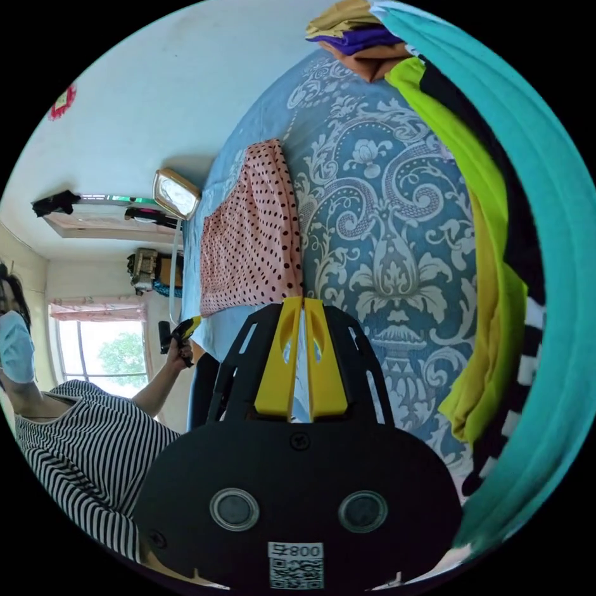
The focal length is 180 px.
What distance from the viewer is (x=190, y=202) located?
1273 millimetres

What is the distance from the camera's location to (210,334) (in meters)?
0.702

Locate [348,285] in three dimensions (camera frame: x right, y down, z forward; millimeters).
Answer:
(66, -16, 229)

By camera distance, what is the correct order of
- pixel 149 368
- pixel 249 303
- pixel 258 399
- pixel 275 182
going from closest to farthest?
pixel 258 399, pixel 275 182, pixel 249 303, pixel 149 368

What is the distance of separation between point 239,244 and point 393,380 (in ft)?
1.537

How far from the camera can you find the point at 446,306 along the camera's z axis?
0.450 ft

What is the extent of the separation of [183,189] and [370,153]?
4.992 ft

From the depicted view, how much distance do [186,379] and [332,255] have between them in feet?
15.541

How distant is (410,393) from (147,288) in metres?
4.025

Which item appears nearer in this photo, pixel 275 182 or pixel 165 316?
pixel 275 182

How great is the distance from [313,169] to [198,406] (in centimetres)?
91.2

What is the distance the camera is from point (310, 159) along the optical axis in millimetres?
290

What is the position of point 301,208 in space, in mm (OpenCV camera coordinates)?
(6, -166, 306)

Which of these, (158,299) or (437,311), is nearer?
(437,311)

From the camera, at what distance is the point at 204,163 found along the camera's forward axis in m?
1.033

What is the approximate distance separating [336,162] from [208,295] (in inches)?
23.15

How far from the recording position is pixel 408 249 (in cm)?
16.9

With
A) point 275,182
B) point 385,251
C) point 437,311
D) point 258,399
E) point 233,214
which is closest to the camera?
point 258,399

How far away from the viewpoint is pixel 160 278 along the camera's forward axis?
2.749 m

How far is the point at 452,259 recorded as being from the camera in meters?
0.134

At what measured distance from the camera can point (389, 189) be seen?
185 mm

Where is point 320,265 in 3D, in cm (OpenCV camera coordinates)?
(3.4, -5.0, 26.8)

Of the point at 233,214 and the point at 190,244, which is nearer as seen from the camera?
the point at 233,214
